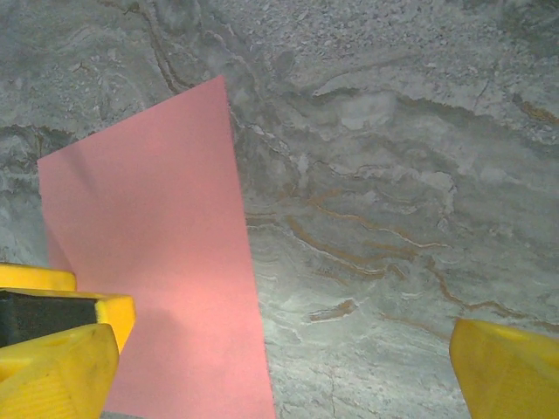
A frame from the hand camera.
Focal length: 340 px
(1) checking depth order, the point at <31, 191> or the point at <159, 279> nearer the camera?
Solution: The point at <159, 279>
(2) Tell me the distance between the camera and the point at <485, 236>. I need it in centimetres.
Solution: 12.9 cm
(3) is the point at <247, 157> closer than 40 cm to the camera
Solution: Yes
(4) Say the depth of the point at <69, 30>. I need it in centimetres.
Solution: 25.7 cm
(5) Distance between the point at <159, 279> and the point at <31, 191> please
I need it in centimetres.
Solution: 16.3 cm
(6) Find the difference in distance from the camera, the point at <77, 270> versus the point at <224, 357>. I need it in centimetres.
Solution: 6.5 cm
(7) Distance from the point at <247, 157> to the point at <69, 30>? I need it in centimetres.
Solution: 19.6 cm
